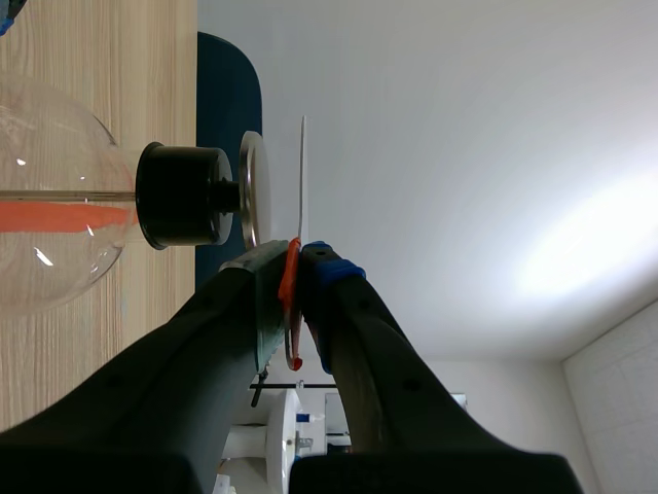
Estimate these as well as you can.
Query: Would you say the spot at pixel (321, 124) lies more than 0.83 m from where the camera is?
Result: yep
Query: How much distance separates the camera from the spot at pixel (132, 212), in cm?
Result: It's roughly 13.6 cm from the lens.
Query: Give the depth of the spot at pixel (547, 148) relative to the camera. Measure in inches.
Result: Around 46.6 in.
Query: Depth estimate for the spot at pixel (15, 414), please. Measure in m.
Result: The camera is 0.228 m from the spot at pixel (15, 414).
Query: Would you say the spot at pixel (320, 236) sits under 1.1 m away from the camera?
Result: nope
